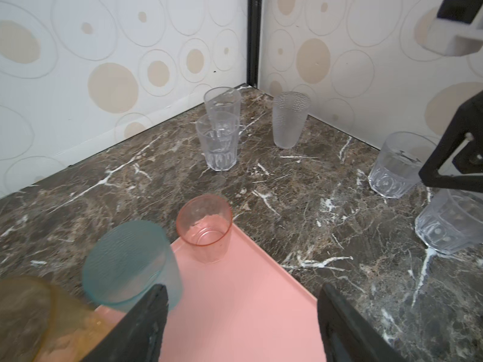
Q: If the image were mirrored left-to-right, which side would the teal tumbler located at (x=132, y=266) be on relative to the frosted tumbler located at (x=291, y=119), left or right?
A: right
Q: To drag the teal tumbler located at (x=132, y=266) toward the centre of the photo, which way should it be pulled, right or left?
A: right
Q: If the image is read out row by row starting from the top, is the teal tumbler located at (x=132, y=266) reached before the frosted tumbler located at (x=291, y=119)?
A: no
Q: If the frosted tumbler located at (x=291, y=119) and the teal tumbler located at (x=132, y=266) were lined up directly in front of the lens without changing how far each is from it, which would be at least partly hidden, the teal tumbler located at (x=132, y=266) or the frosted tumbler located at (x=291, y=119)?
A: the frosted tumbler
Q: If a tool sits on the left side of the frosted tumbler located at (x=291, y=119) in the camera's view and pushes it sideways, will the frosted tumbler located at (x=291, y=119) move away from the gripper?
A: yes
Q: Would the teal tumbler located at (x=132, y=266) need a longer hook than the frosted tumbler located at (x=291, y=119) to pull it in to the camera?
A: no
